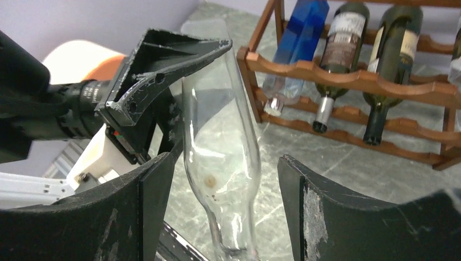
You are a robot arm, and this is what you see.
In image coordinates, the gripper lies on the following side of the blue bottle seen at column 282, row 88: left.
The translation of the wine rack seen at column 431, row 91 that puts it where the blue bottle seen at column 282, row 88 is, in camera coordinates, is 7.2 inches left, 1.0 inches up and 5.2 inches forward.
